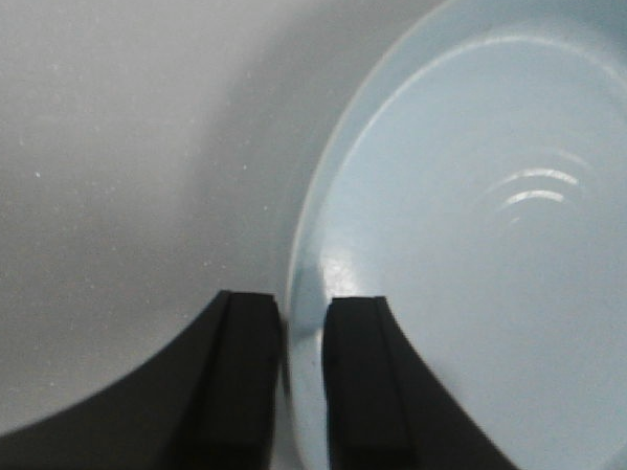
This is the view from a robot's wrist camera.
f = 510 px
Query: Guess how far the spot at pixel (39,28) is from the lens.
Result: Its depth is about 12.7 cm.
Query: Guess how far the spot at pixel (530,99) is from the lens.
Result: Its depth is about 16.5 cm.
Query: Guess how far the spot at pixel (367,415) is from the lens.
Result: Its depth is about 7.7 cm.
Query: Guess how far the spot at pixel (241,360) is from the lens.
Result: Its depth is about 8.9 cm.
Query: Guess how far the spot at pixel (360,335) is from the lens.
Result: Its depth is about 9.9 cm.
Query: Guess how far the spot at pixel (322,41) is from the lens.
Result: Its depth is about 15.0 cm.
